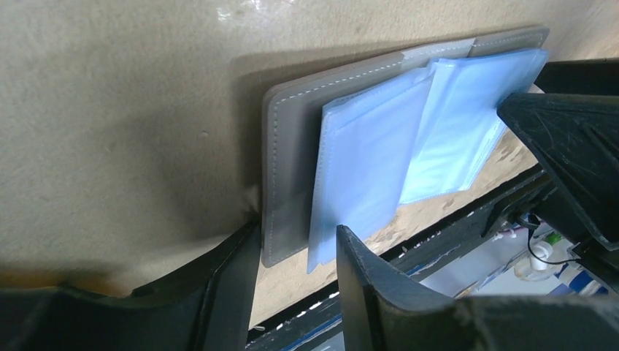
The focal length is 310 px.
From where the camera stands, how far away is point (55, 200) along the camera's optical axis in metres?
0.09

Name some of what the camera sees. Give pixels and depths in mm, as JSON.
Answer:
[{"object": "pale blue sleeves", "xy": [372, 161], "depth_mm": 129}]

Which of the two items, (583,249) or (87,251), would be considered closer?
(87,251)

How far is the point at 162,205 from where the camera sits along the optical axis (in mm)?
113

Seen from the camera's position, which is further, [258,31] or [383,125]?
[383,125]

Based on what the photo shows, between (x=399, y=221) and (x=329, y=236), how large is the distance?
0.11 meters

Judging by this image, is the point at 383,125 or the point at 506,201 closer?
the point at 383,125

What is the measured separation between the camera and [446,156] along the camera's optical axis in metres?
0.18

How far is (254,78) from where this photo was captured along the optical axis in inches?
3.84

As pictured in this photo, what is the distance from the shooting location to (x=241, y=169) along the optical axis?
12.1 centimetres

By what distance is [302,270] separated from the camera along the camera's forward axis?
213 millimetres

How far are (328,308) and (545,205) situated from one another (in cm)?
29.4

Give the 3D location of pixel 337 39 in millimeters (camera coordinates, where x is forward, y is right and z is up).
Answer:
(103, 8, 46)

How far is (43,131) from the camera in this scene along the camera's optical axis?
0.254 feet

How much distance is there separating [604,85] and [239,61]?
0.19 m

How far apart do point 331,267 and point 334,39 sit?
0.17m

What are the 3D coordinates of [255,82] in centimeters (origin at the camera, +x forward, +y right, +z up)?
(9.9, -1.8, 3.0)

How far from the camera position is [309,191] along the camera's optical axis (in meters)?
0.13
